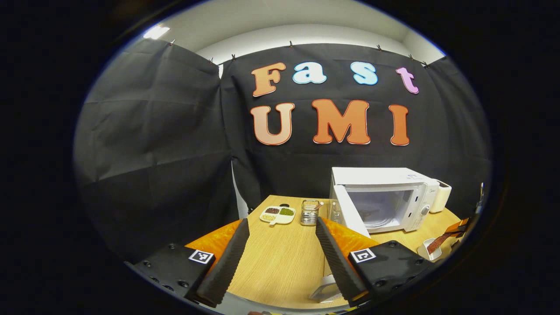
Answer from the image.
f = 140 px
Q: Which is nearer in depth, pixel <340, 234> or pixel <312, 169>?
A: pixel <340, 234>
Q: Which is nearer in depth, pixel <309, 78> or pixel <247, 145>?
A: pixel <309, 78>
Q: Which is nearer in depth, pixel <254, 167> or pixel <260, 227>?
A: pixel <260, 227>
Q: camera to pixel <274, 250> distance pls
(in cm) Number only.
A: 39
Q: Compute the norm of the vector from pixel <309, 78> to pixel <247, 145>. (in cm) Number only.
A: 72
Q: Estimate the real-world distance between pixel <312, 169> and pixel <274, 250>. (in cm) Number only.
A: 61
